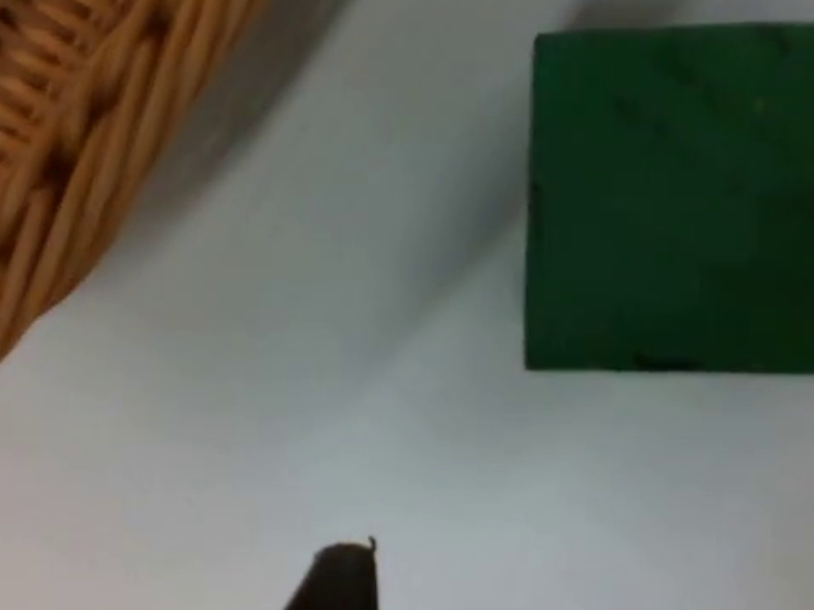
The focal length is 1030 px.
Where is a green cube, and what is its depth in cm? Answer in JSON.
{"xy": [704, 195], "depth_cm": 14.8}
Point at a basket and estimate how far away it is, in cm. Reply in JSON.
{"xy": [53, 29], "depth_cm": 20.1}
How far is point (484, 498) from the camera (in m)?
0.208
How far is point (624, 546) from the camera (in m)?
0.205
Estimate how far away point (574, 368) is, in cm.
15.3
